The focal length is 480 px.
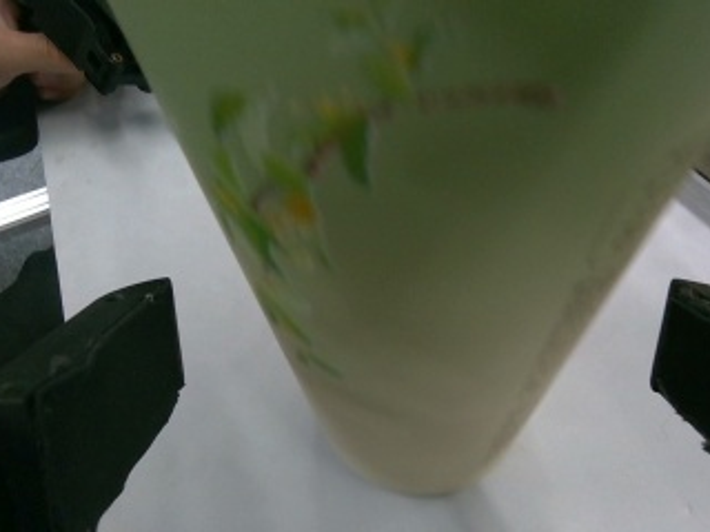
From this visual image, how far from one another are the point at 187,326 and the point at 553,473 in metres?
0.16

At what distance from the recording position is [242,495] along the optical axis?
6.80 inches

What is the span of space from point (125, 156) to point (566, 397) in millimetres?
267

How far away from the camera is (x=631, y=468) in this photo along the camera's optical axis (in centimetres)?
16.3

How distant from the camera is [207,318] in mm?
217

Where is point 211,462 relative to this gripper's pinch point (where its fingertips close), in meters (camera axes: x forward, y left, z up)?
(0.069, 0.066, -0.067)

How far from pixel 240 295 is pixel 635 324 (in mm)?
170

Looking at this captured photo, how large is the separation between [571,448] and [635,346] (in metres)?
0.05

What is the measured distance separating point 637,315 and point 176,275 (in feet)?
0.68

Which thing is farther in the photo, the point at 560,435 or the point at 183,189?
the point at 183,189

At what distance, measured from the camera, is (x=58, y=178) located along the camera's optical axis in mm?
282

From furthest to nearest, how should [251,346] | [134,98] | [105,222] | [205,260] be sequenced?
1. [134,98]
2. [105,222]
3. [205,260]
4. [251,346]

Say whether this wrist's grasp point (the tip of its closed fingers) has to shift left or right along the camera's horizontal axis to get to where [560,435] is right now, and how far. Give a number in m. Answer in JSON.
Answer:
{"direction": "right", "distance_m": 0.062}

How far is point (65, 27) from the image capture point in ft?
0.82

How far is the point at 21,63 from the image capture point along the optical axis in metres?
0.27

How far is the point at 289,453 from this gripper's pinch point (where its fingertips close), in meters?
0.10

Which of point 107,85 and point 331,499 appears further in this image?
point 107,85

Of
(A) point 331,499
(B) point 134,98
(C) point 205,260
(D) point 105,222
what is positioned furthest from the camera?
(B) point 134,98

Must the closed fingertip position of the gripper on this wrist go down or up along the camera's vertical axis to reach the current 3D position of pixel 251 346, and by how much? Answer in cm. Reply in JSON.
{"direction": "down", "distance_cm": 2.8}

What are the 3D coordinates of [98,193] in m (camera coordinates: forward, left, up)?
(0.272, 0.142, 0.040)

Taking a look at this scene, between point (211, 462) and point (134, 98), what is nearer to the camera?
point (211, 462)

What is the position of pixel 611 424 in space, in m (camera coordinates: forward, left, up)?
(0.172, -0.094, -0.058)

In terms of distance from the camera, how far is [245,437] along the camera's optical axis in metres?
0.18

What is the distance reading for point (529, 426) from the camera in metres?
0.17

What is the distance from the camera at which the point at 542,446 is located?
17.0 cm

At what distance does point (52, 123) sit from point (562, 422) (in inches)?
13.37

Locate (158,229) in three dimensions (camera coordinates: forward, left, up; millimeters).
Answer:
(252, 101, 19)
